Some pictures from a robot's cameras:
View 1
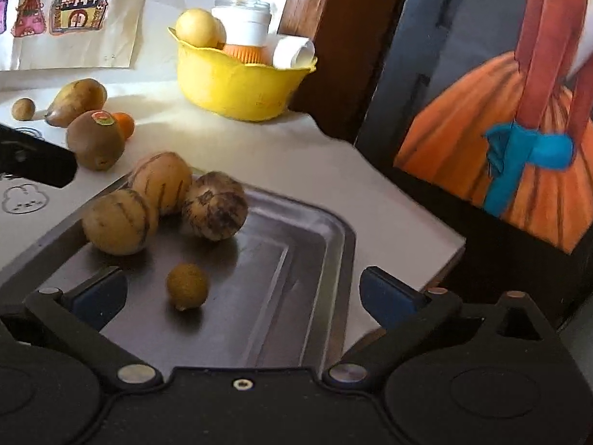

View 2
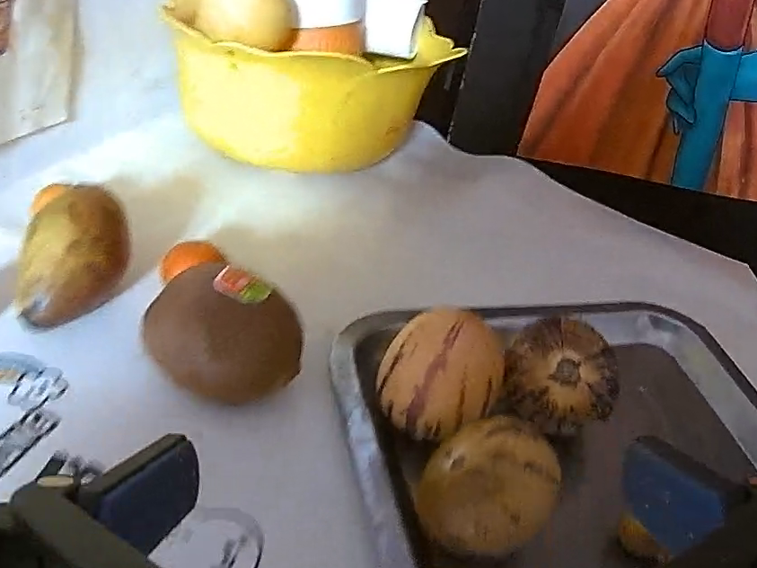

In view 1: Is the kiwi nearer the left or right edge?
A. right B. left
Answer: B
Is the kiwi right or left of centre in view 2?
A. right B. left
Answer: B
